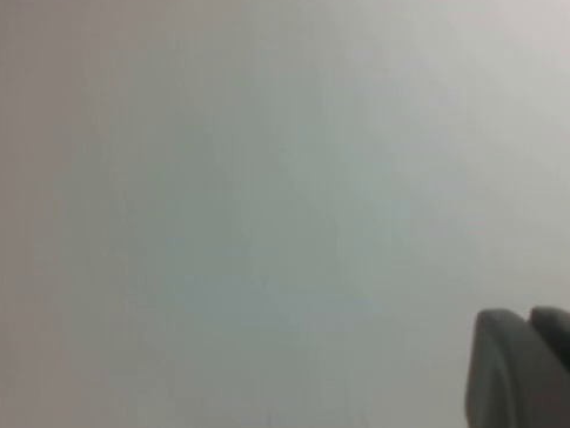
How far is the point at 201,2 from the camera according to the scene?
76.0cm

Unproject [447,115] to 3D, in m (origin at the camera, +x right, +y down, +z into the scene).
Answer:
(0.179, -0.109, 0.801)

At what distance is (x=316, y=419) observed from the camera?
877 mm

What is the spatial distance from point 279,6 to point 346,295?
0.337 m

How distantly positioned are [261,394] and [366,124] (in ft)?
1.151

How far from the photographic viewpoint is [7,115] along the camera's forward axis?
78.0 cm

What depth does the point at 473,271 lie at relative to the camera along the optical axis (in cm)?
84.0

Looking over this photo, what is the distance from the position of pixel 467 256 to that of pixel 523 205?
0.085 m

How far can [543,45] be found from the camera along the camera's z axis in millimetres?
791

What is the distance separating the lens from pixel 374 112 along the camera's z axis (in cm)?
79.5

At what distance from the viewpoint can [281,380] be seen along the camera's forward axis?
865mm

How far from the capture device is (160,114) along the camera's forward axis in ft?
2.577

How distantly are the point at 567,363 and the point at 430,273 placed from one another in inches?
30.24

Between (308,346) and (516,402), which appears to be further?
(308,346)

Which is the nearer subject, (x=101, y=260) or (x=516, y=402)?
(x=516, y=402)

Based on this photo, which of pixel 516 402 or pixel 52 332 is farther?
pixel 52 332

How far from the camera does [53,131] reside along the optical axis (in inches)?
30.93

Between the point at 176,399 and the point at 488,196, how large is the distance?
44.2 cm

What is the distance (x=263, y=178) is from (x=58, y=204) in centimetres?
23.8

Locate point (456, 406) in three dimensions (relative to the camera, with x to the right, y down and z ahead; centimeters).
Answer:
(20.8, 23.4, 87.4)

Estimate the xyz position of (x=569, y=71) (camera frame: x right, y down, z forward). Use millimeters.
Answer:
(308, -155, 798)
